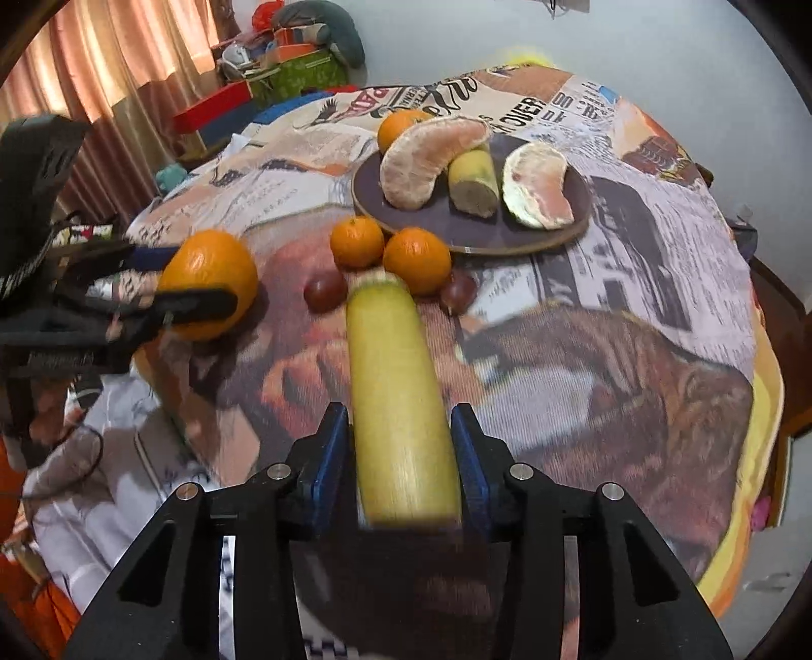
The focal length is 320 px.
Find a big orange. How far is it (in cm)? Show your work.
Position in the image: (415, 255)
Edges: (393, 236), (444, 282)
Size in pixels = √((444 - 393)² + (282 - 236)²) = 69 px
Actual size ≈ 3.6 cm
Depth = focal length · actual size / size in pixels = 320 · 3.6 / 69 = 16.7 cm
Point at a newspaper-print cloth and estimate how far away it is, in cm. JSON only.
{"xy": [610, 354], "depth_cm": 14.3}
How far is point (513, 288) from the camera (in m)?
0.170
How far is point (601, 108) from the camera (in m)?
0.369
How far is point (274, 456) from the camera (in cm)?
13.1
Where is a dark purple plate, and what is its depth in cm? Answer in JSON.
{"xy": [497, 237], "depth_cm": 19.5}
